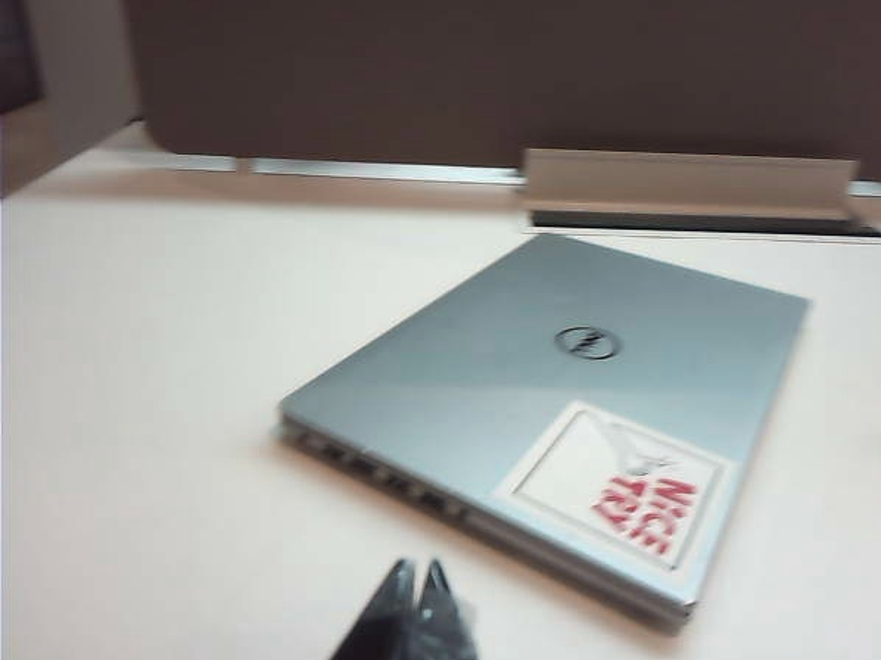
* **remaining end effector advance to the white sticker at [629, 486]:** 17.6 cm
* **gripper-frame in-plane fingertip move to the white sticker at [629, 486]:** 7.7 cm to the right / 14.6 cm down
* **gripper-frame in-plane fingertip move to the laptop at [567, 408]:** 5.4 cm to the right / 14.5 cm down
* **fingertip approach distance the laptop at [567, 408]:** 23.7 cm
